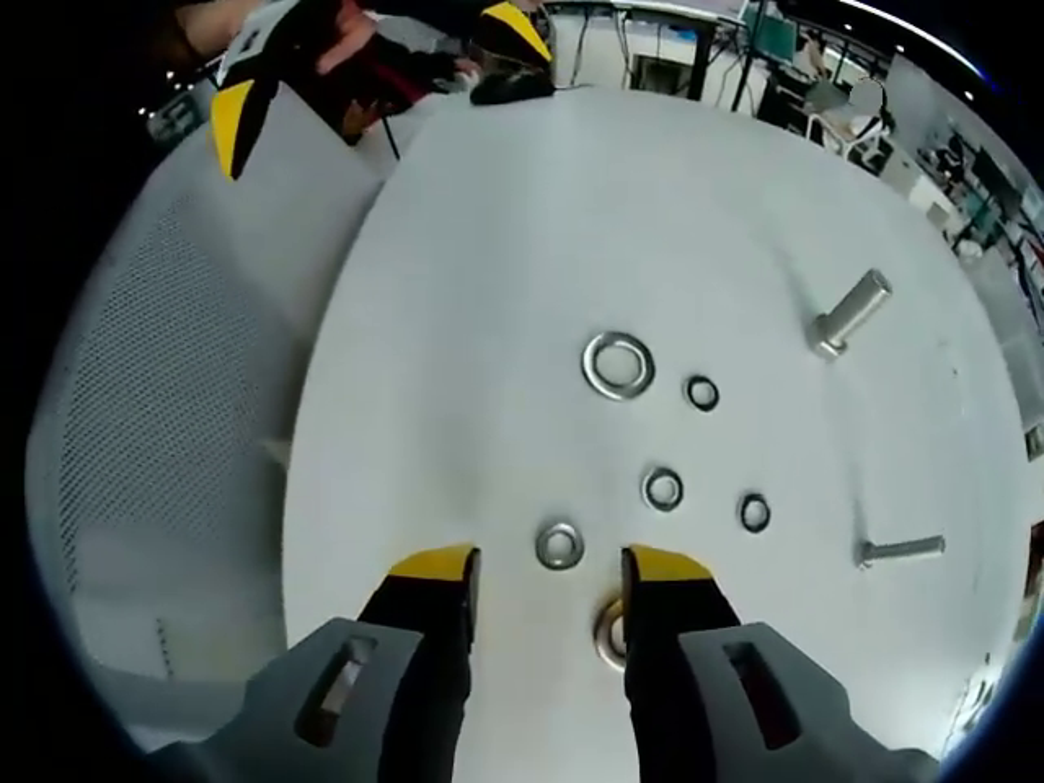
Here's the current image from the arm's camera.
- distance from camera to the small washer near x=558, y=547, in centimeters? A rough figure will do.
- 13 cm
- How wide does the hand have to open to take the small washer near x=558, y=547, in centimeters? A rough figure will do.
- 2 cm
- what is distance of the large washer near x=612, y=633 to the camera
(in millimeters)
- 109 mm
